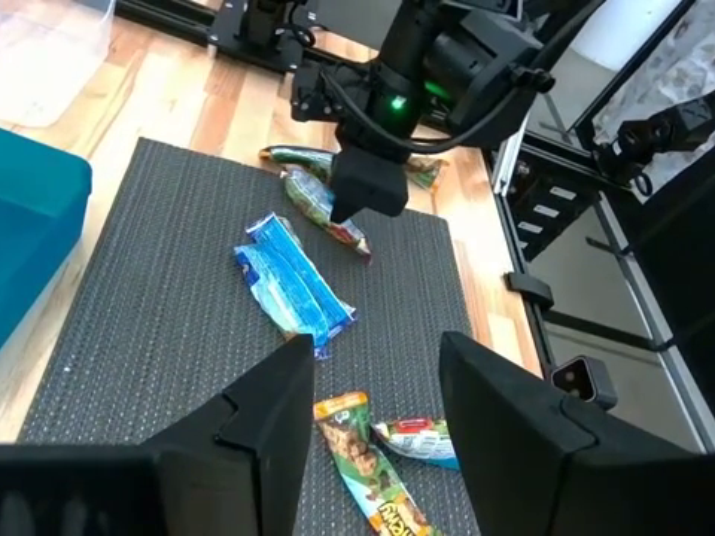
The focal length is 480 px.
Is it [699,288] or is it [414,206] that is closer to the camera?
[414,206]

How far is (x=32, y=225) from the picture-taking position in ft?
1.237

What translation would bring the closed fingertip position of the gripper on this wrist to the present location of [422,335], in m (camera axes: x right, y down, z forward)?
(0.056, 0.045, 0.358)

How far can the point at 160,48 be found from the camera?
0.598m

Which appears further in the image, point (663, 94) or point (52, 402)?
point (663, 94)

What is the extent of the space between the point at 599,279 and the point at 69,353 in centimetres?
237.6

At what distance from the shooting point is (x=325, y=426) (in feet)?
1.189

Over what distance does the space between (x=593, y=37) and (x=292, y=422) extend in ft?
12.347

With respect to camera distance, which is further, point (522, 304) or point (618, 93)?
point (618, 93)

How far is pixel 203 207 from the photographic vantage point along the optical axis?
0.460 m

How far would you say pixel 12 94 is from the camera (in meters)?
0.435

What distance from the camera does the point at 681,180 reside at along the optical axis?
2.276m

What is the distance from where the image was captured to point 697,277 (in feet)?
6.824

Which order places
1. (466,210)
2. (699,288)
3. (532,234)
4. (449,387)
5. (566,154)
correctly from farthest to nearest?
(699,288) > (532,234) > (566,154) > (466,210) > (449,387)

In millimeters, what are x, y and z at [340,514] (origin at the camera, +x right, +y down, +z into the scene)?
(-12, 173, 335)

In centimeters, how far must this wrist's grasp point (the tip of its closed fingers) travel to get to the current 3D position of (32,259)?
28.7

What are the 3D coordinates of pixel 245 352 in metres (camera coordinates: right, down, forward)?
(-0.090, 0.068, 0.383)

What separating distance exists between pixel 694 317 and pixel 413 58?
86.23 inches

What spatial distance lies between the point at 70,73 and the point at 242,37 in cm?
23.2

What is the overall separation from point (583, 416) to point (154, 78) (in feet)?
2.000

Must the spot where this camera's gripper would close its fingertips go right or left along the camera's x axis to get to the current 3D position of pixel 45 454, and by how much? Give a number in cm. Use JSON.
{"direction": "left", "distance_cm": 2.9}

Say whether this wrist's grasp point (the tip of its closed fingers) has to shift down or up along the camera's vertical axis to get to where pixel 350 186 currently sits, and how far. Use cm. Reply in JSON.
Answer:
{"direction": "up", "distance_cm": 8.2}

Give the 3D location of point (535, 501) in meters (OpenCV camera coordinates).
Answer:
(0.024, 0.032, 0.066)

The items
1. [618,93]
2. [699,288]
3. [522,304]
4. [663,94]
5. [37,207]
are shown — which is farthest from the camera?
[618,93]

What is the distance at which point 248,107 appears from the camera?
0.590m

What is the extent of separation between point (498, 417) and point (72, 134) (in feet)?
1.659

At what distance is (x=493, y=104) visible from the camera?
13.15 inches
